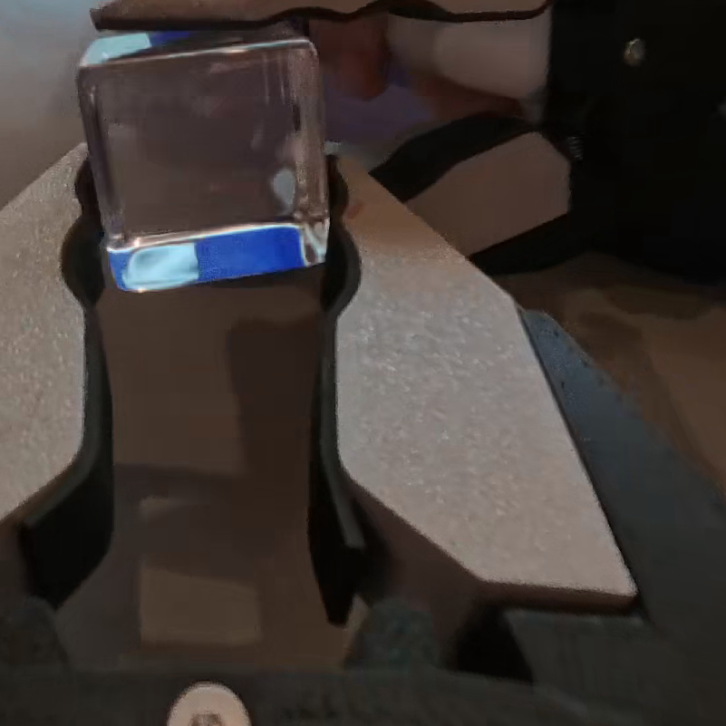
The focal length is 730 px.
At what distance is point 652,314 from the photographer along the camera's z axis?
0.325 meters

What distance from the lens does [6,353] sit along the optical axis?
80 mm

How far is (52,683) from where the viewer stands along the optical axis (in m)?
0.054

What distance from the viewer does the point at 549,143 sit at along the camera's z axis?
0.169 m

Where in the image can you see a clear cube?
(207, 155)

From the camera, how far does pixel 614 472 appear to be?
82 mm

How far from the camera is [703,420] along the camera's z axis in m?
0.301

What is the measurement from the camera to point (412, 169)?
16.4cm

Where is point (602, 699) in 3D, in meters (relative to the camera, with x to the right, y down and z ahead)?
(0.017, 0.024, 0.066)

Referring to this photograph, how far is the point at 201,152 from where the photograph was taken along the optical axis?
0.107 metres
